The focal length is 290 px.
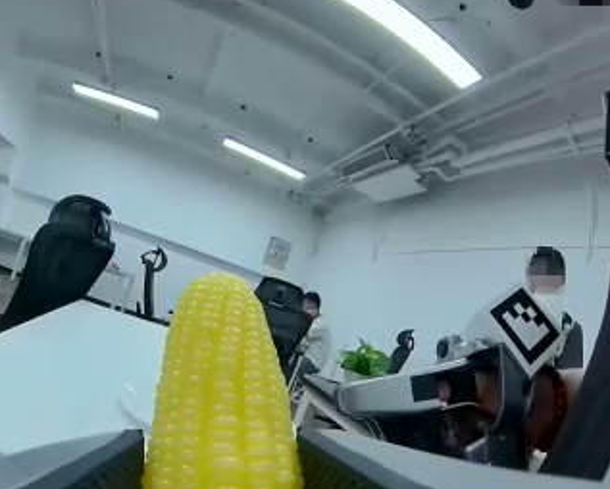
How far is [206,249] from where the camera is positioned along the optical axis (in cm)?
486.0

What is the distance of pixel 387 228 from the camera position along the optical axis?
13.599ft

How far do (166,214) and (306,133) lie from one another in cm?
261.6

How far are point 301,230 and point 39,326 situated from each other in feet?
17.307

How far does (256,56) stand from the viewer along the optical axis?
120.60 inches

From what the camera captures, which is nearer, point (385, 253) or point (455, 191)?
point (455, 191)

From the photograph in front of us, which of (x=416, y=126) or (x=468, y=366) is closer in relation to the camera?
(x=468, y=366)

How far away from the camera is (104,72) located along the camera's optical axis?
313.2cm

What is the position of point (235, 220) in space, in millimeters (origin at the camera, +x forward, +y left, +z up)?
(5132, 1213, 448)

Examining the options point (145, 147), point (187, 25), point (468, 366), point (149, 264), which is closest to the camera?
point (468, 366)

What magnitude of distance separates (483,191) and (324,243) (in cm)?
286.3

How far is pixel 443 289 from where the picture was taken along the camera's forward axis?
3.008 m

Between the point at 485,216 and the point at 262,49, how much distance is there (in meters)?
2.846

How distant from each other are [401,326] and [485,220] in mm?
1407

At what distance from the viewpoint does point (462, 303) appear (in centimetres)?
276.3

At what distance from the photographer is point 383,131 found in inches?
148.83

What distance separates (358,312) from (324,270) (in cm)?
127.2

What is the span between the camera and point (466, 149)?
2932 millimetres

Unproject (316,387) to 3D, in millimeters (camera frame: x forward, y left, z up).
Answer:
(1001, -61, -516)

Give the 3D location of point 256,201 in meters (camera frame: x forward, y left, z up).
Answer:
(5.337, 0.856, 0.807)

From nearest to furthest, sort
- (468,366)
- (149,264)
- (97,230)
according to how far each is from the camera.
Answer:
(468,366), (97,230), (149,264)

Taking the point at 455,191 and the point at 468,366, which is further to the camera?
the point at 455,191

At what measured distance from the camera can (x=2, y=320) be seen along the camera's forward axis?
2.063 ft
